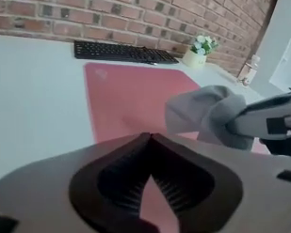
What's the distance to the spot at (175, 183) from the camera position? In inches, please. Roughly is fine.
Approximately 4 in.
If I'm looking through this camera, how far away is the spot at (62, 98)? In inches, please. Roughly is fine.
Approximately 11 in.
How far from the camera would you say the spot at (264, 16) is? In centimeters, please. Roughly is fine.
Approximately 83 cm.
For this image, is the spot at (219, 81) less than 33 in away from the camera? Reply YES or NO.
YES.
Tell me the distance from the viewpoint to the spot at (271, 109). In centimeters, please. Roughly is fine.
Approximately 13 cm.
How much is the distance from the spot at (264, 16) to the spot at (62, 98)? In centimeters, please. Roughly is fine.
Approximately 161 cm.
